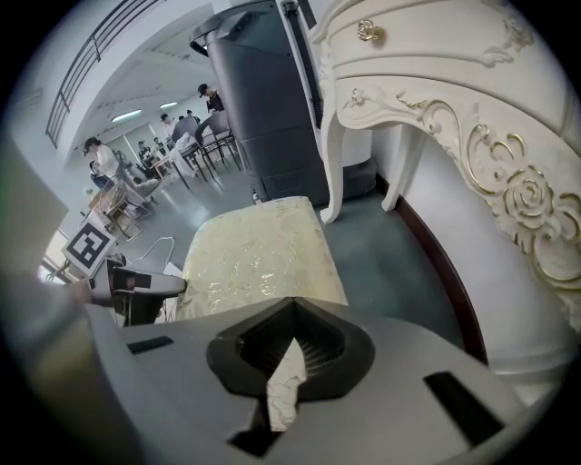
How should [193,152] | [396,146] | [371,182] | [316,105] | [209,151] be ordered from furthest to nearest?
[209,151], [193,152], [371,182], [396,146], [316,105]

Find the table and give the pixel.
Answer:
(435, 81)

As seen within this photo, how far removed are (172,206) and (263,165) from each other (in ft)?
5.36

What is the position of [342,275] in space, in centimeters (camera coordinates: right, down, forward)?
(20.7, 19.1, 55.7)

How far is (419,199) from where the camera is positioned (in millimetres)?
519

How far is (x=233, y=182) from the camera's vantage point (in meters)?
1.39

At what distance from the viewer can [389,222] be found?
65.9 cm

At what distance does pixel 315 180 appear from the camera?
0.66m

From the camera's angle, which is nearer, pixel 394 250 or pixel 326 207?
pixel 394 250

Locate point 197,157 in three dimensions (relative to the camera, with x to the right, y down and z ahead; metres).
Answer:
(-1.263, -0.961, 1.448)

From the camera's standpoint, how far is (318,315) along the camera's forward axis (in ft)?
0.26

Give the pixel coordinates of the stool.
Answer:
(254, 254)

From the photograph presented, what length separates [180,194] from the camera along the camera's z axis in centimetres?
155.7

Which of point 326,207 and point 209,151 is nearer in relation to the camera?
point 326,207

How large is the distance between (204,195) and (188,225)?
1.403 ft

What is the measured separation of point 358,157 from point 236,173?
1.41m

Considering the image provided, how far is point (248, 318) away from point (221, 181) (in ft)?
5.83

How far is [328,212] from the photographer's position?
676 millimetres

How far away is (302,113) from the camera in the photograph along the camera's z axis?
0.44m
